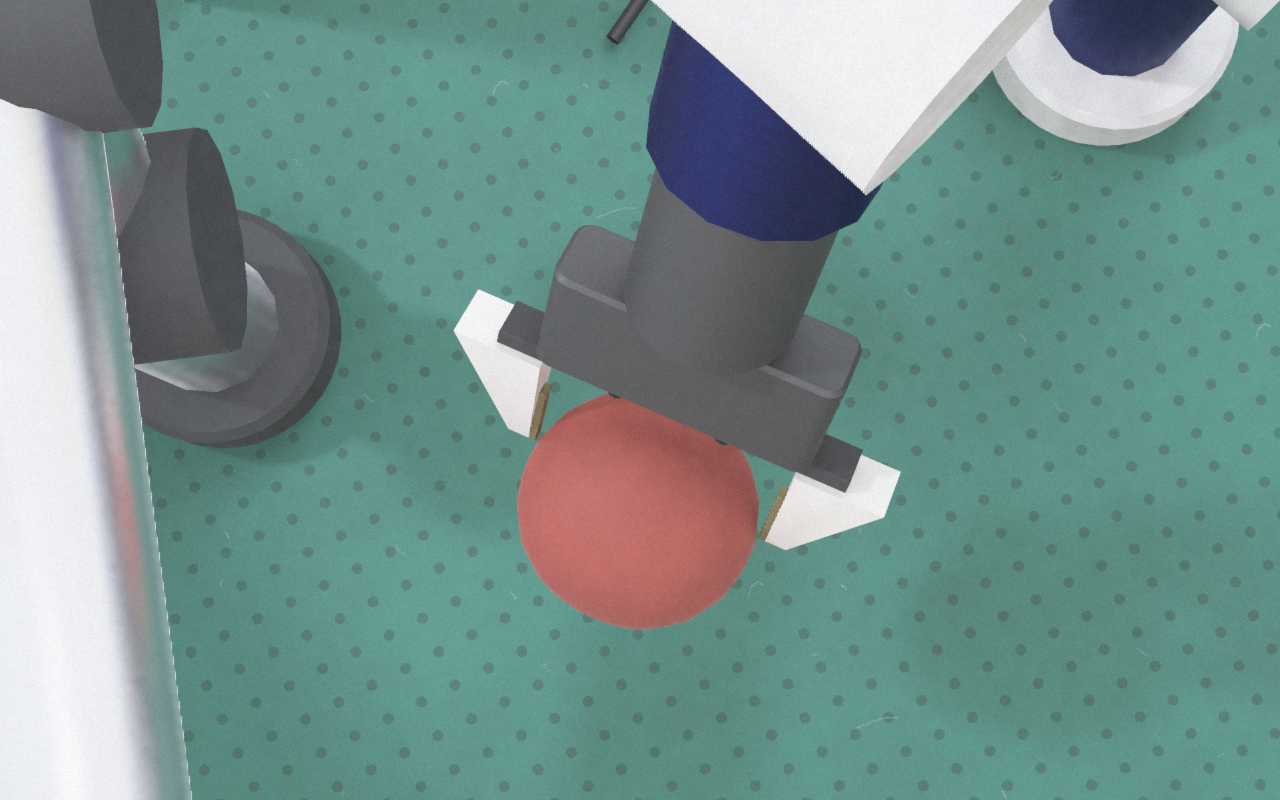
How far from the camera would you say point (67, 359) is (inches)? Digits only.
19.6

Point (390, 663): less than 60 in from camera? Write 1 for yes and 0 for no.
1

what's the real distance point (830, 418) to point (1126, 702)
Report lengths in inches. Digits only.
12.6

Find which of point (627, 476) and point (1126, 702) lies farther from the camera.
point (1126, 702)

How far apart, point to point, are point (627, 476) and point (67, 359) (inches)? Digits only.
6.5

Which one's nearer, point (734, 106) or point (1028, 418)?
point (734, 106)

